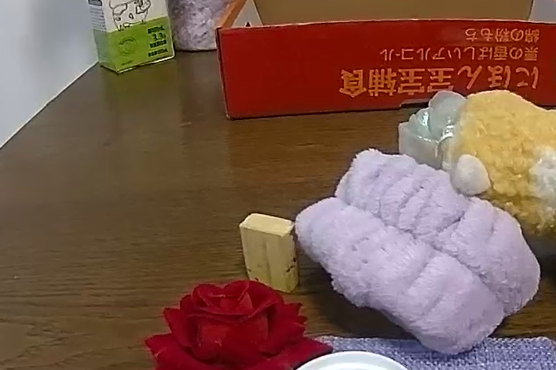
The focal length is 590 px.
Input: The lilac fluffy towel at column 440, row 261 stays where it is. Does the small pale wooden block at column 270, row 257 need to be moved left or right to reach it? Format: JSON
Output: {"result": "right"}
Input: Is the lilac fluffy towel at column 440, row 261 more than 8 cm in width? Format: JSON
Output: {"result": false}
